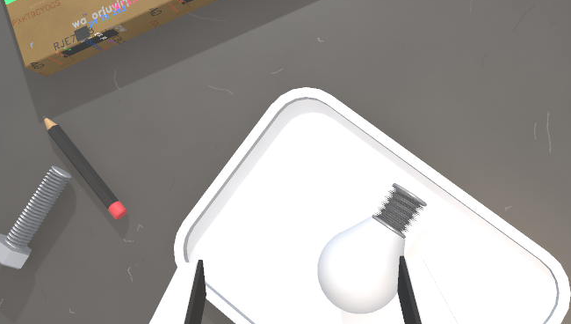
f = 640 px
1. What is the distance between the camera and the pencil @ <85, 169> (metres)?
About 0.468 meters.
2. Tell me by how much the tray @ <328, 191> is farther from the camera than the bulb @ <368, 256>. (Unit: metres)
Looks like 0.061 meters.
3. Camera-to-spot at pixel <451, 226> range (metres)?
I'd estimate 0.418 meters.
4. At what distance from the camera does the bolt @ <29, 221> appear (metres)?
Its depth is about 0.462 meters.
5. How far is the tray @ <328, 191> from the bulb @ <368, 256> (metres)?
Roughly 0.073 meters in a straight line.
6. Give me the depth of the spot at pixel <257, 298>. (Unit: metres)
0.438 meters.
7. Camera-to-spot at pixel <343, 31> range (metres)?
It's roughly 0.452 meters from the lens.
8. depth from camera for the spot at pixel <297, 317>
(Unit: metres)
Its depth is about 0.431 meters.
